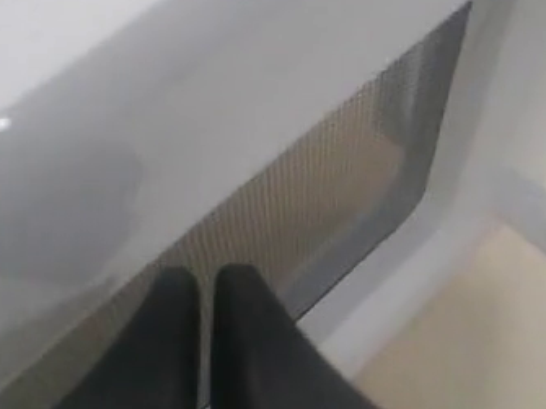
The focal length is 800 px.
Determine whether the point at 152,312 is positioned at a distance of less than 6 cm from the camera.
nope
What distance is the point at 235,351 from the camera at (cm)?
9.3
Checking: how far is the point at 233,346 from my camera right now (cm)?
9.4
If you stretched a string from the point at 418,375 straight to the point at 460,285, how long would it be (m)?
0.043
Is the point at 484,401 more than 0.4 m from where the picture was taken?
nope
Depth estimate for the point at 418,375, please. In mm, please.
325
